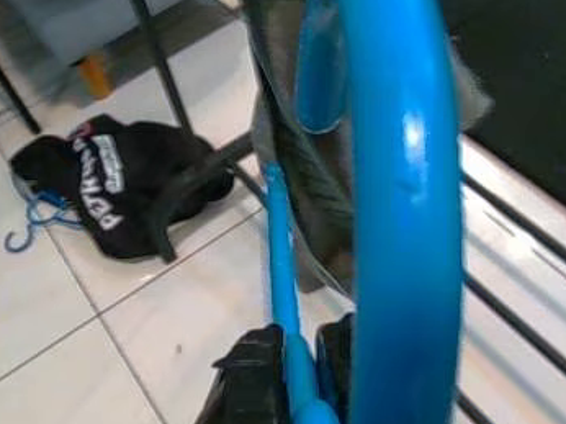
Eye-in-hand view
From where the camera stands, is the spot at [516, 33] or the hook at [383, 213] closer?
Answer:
Measured from the camera, the closer of the spot at [516, 33] and the hook at [383, 213] is the hook at [383, 213].
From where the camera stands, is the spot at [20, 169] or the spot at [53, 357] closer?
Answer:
Measured from the camera, the closer of the spot at [20, 169] and the spot at [53, 357] is the spot at [53, 357].
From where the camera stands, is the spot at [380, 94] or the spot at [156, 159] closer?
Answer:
Measured from the camera, the closer of the spot at [380, 94] and the spot at [156, 159] is the spot at [380, 94].
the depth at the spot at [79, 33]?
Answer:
The estimated depth of the spot at [79, 33] from the camera is 1097 millimetres.
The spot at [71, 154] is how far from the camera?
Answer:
The camera is separated from the spot at [71, 154] by 1144 millimetres.
